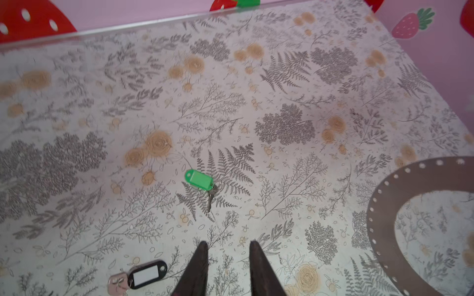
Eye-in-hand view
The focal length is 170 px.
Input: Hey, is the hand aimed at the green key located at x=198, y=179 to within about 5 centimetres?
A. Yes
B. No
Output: B. No
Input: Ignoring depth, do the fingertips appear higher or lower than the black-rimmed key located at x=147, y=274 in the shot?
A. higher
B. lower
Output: A. higher
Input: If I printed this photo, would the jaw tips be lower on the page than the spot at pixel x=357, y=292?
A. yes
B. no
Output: B. no
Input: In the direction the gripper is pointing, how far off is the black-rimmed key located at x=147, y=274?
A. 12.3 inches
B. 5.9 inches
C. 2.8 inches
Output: C. 2.8 inches
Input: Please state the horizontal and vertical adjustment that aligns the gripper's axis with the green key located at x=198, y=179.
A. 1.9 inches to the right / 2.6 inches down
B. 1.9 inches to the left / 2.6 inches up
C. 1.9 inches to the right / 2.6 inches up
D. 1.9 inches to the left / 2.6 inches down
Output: D. 1.9 inches to the left / 2.6 inches down
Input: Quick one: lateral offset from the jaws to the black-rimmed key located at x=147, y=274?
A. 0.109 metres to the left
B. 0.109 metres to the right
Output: A. 0.109 metres to the left
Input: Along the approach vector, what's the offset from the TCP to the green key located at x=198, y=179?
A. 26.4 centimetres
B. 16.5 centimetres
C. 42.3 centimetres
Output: B. 16.5 centimetres
